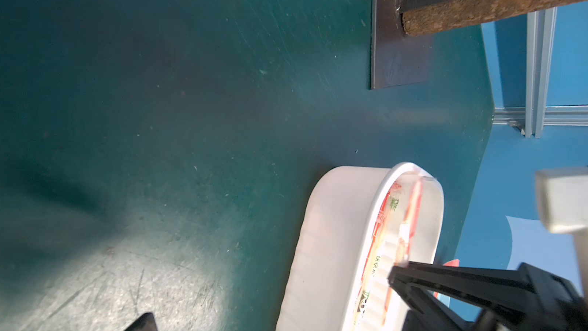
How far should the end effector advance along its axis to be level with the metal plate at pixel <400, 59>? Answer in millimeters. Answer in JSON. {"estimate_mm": 216}
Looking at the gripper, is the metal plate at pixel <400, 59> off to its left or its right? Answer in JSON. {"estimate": "right"}
